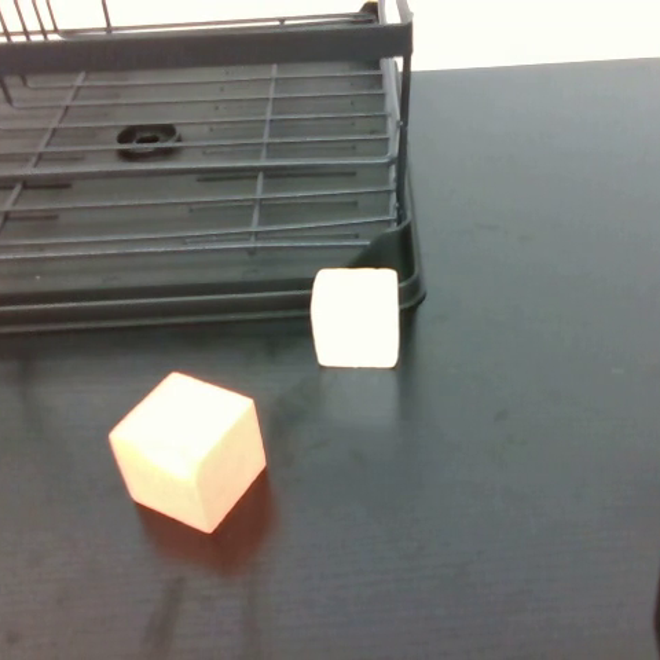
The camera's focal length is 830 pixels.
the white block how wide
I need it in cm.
About 3.9 cm.
